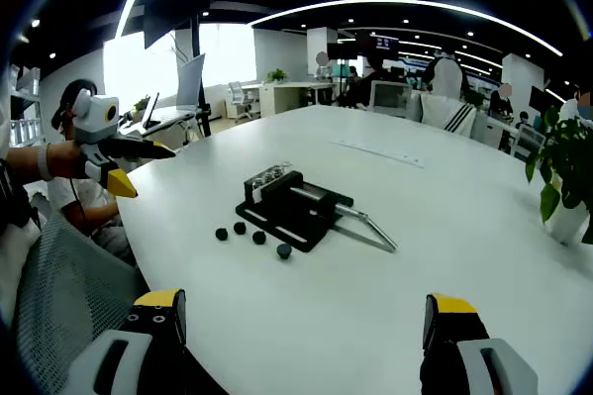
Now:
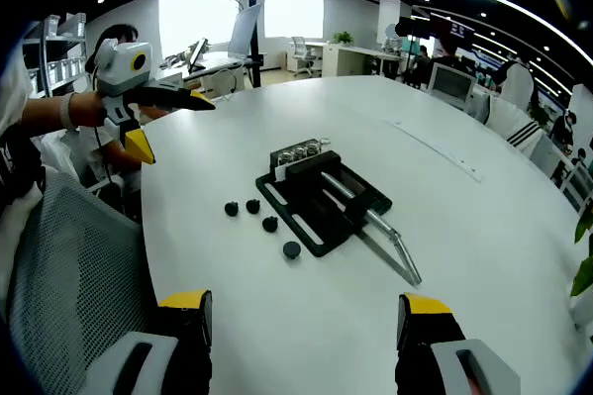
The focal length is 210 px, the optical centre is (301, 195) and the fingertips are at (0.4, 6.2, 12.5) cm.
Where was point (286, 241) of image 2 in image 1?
[276, 246]
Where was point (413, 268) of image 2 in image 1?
[387, 239]
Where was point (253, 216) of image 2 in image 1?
[242, 235]
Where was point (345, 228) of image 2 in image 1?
[322, 225]
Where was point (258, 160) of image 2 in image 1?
[232, 194]
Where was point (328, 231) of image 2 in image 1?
[308, 231]
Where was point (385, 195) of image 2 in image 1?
[345, 195]
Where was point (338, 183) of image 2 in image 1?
[306, 192]
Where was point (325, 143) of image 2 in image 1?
[286, 165]
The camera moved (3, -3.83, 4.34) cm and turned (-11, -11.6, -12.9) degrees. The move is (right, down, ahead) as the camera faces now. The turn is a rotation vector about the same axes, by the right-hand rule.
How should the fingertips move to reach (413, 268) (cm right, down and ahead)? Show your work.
Same point in image 1: (387, 239)
Lens distortion: too large to triangulate
Depth: about 18.8 cm
Right of the camera: about 11.6 cm
Down from the camera: about 7.7 cm
From the fingertips = (right, down, depth) - fingertips = (11.6, 7.7, 18.8) - (0.4, 6.2, 12.5) = (11.2, 1.5, 6.3) cm
Would the fingertips close on that exact spot? no
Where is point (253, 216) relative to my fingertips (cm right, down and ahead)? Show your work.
Same point in image 1: (242, 235)
Lens distortion: too large to triangulate
Depth: about 25.6 cm
Right of the camera: about -6.0 cm
Down from the camera: about 2.6 cm
From the fingertips = (right, down, depth) - fingertips = (-6.0, 2.6, 25.6) - (0.4, 6.2, 12.5) = (-6.4, -3.6, 13.1) cm
Would the fingertips close on that exact spot? no
